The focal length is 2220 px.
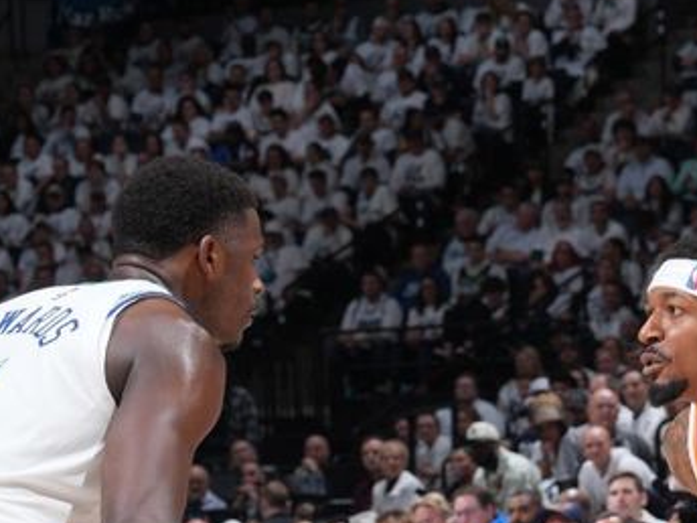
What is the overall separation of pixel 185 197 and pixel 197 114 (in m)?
16.7

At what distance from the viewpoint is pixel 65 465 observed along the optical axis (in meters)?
3.59

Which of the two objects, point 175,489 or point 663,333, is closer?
point 175,489

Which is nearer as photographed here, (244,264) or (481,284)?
(244,264)

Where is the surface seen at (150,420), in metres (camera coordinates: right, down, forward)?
(-0.30, 0.24, 3.41)

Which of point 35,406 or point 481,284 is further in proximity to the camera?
point 481,284

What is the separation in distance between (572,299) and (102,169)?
559cm

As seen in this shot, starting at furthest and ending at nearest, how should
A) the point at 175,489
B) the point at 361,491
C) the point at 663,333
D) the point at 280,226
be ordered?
the point at 280,226, the point at 361,491, the point at 663,333, the point at 175,489

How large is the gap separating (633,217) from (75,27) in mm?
8743

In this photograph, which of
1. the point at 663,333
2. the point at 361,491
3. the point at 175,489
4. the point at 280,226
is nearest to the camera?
the point at 175,489

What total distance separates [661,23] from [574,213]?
3.58m

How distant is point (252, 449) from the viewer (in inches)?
611

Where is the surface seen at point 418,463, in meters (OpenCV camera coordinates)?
(0.46, 1.34, 14.72)

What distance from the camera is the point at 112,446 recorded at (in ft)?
11.2

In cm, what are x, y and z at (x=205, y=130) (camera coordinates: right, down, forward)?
(-127, -117, 2002)

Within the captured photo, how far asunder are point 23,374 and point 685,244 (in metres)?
1.77

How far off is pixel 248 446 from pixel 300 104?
538cm

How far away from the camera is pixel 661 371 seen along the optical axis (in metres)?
4.75

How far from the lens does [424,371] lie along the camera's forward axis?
655 inches

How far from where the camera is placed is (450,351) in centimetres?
1650

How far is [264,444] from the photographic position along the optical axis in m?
18.1

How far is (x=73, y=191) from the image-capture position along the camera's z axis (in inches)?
783

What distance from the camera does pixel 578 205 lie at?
56.6 ft
